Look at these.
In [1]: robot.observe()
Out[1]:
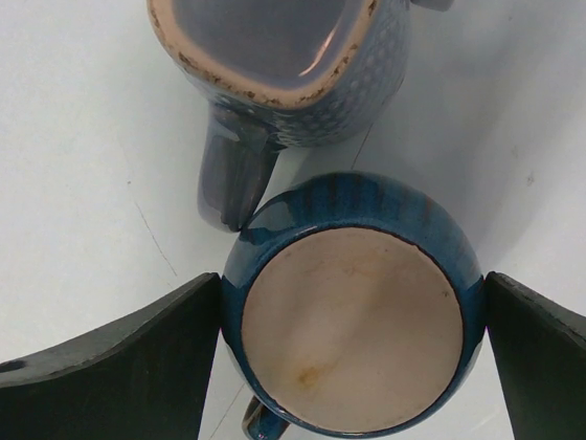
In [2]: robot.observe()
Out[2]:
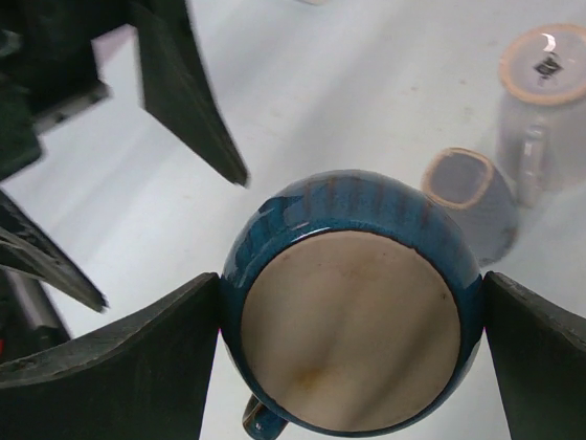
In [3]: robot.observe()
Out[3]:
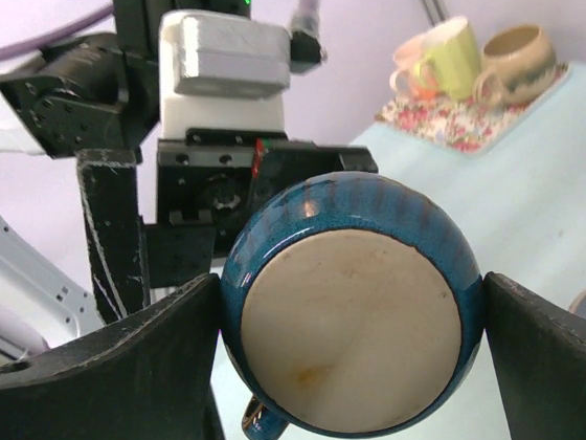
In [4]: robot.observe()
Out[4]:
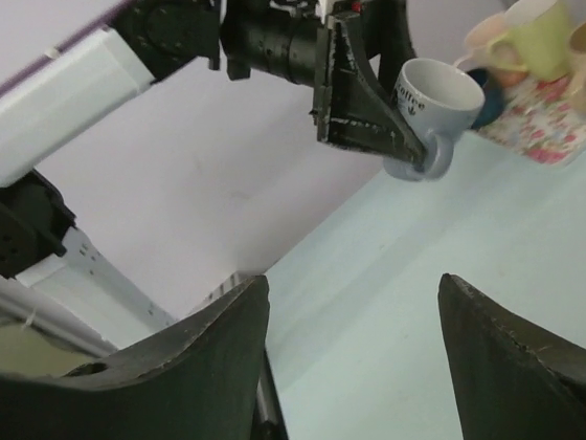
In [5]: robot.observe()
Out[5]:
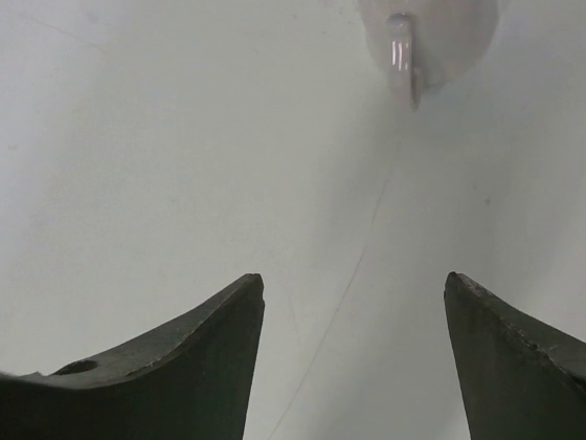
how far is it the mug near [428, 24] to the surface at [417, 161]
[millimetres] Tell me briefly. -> Approximately 88 millimeters.
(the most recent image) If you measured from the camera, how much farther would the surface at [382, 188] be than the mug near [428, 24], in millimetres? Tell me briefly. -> About 66 millimeters further away.
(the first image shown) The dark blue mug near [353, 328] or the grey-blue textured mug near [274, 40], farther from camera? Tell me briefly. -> The dark blue mug, I'd say.
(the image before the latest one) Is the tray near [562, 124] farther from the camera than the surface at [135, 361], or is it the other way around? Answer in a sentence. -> The tray near [562, 124], it's more distant.
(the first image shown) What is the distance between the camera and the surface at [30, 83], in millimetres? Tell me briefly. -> 188 millimeters or so.
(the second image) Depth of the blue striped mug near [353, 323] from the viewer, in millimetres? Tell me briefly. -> 119 millimeters or so.
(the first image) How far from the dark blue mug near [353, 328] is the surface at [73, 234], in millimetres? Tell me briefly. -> About 132 millimeters.
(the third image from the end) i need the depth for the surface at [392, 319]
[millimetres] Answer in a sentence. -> It's about 119 millimeters away.
